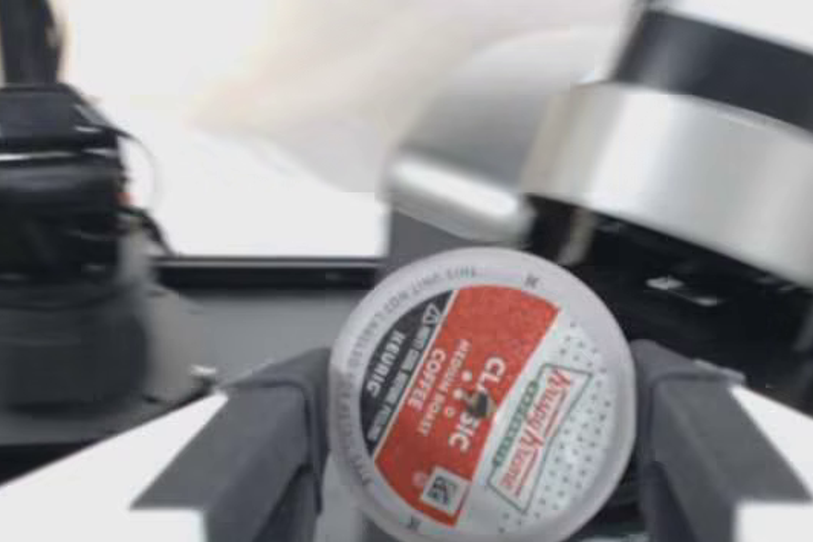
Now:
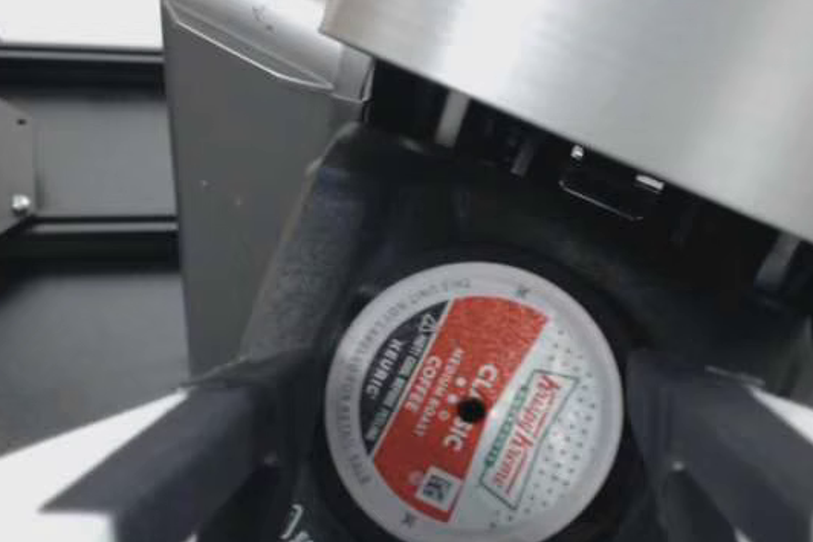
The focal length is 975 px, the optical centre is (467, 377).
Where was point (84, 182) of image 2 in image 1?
[248, 357]
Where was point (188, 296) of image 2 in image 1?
hidden
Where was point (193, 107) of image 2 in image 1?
[395, 257]
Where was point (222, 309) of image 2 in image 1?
hidden
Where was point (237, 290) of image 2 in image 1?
hidden
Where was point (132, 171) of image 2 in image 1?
[283, 349]
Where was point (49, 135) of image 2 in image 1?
[218, 323]
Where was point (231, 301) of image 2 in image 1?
hidden
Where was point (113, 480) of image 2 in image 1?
on the gripper
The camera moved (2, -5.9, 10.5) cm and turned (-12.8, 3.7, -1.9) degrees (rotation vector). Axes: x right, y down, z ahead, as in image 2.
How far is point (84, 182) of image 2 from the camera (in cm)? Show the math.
Same point in image 1: (248, 357)
Lens distortion: small
Corrected for the turn = (248, 357) rotated by (12.8, -3.7, 1.9) degrees = (177, 123)
Shift in x = 177 - 84 = 93 px
Pixels from centre = 177 - 467 = -290 px
Depth = (focal length × move right - pixels from centre × move ahead) / shift = (975 × 2 - (-290) × 10.5) / 93 = (1950 - (-3045)) / 93 = 4995 / 93 = 53.7 cm
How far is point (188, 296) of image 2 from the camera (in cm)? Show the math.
Same point in image 1: hidden, so can't triangulate
Estimated depth ≈ 28.8 cm
